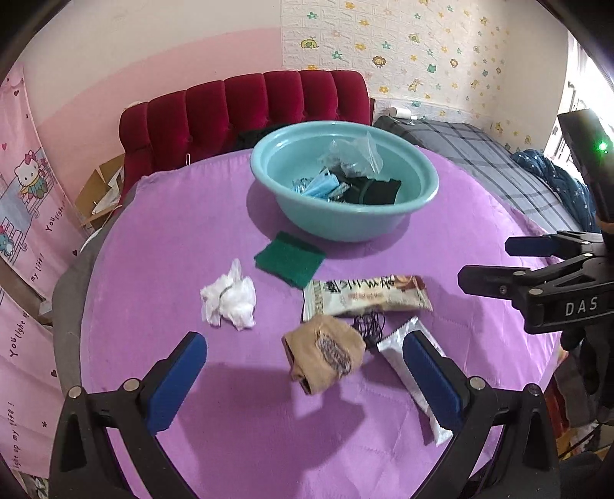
1. Estimate depth: the tan sock at (324, 352). [inches]
8.0
2. Taking the spot at (366, 276) as the closer one, how much farther is the grey plaid cover at (491, 161) (inches)?
29.4
3. Camera-to-white snack packet at (395, 351) range (inches)?
8.5
4. From where this photo was taken, how far away is the red velvet chair at (245, 111) (inches)?
34.2
5. Does the camera see the teal basin at (428, 180) from a shorter distance than the spot at (247, 199)? Answer yes or no.
Yes.
6. Which is nearer to us in this shot, the blue mask at (320, 186) or the crumpled white tissue at (228, 301)?
crumpled white tissue
